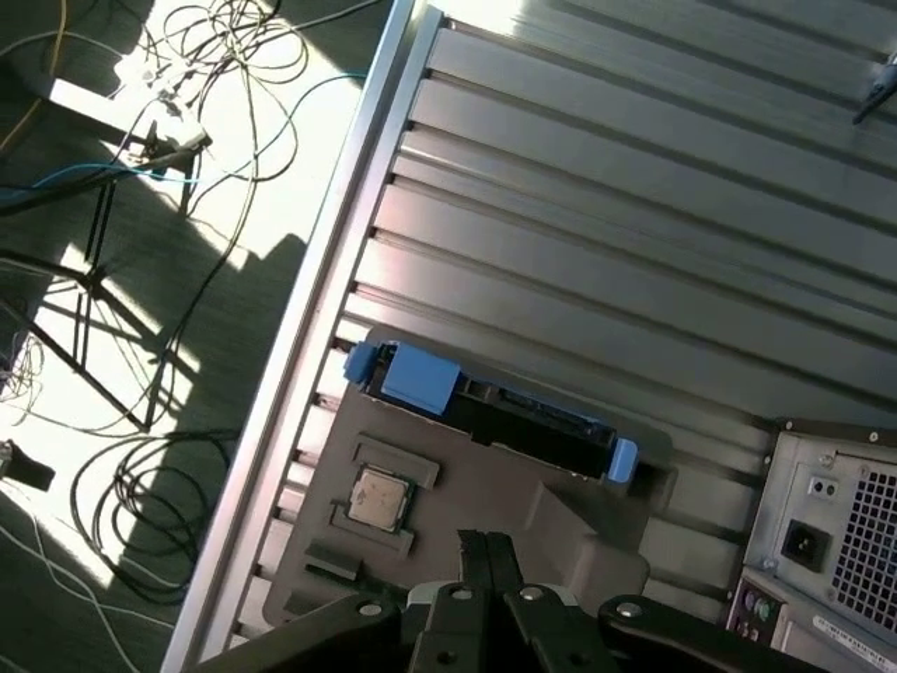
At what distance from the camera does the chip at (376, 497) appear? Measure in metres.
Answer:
approx. 0.350 metres
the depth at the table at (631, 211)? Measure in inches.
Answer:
approx. 15.1 inches
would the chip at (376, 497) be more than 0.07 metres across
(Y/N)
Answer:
N
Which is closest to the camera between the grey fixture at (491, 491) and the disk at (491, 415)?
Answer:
the disk
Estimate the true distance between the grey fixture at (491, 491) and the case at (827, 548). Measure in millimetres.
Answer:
approx. 198 millimetres
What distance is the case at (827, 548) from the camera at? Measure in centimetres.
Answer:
approx. 31.7 centimetres
